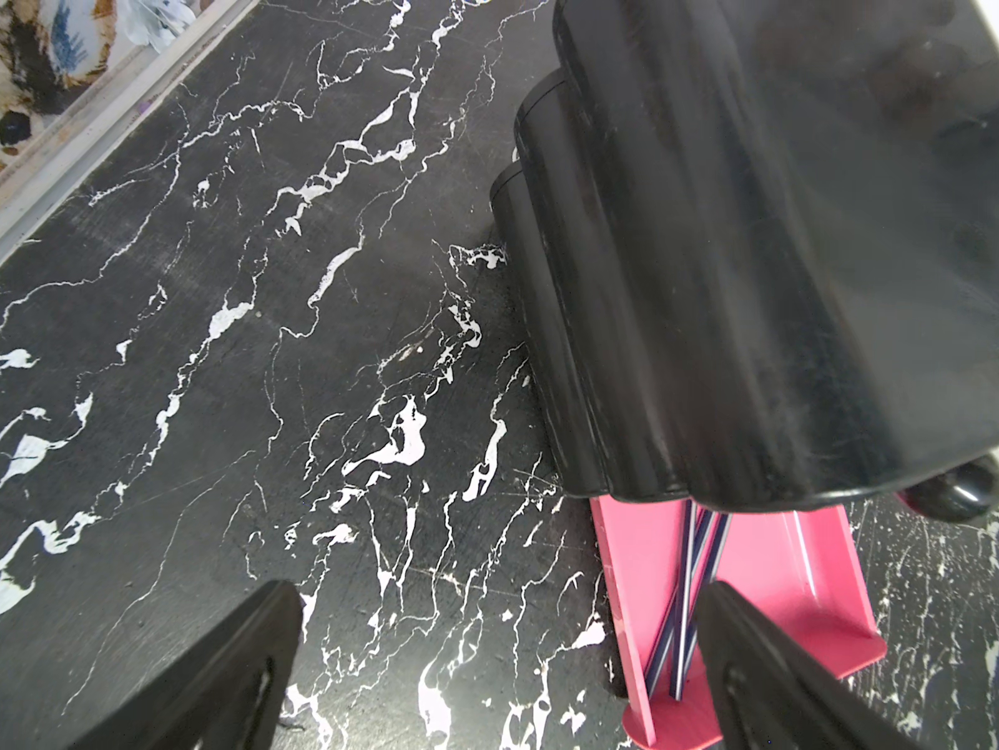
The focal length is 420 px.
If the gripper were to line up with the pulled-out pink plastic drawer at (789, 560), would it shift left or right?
Right
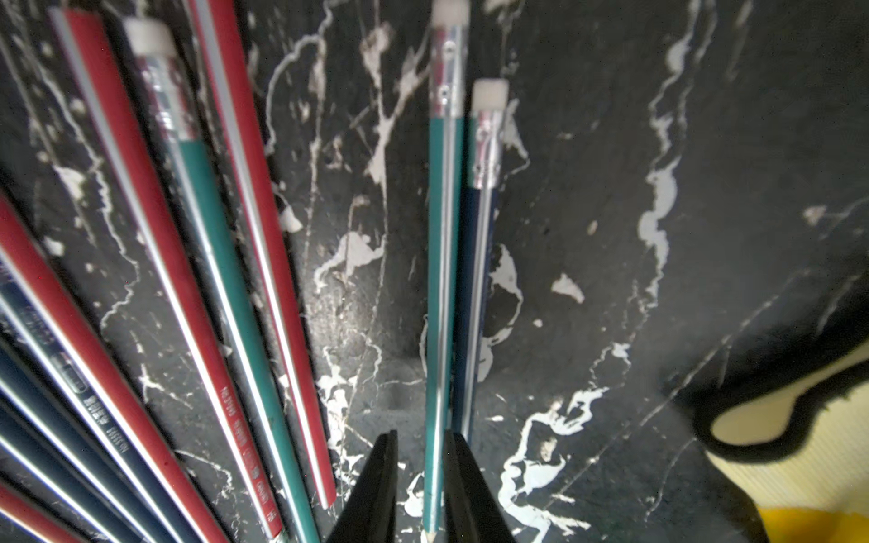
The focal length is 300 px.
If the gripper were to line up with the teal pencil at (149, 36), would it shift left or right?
Left
